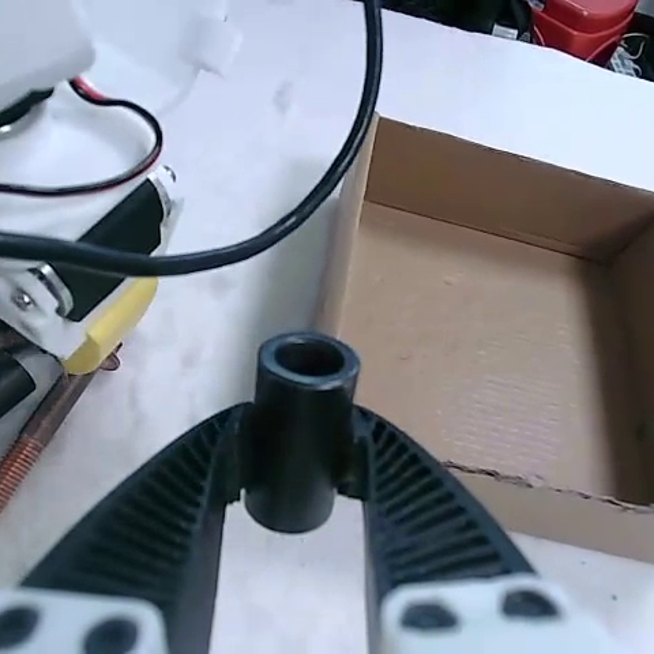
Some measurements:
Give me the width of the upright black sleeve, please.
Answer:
Just about 0.022 m.
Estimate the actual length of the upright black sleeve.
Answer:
My estimate is 0.042 m.
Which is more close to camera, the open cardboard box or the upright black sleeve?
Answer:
The upright black sleeve is closer to the camera.
